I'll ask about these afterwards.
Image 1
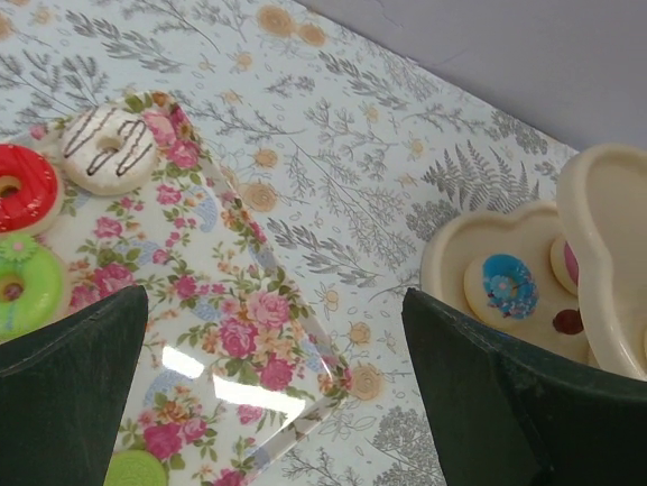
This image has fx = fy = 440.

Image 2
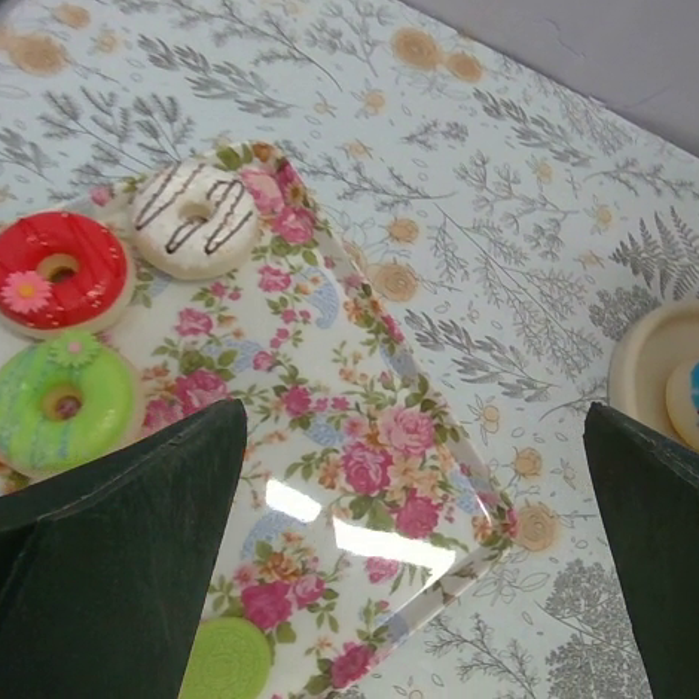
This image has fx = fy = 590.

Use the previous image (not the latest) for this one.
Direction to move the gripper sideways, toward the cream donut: left.
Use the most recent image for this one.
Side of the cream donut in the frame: left.
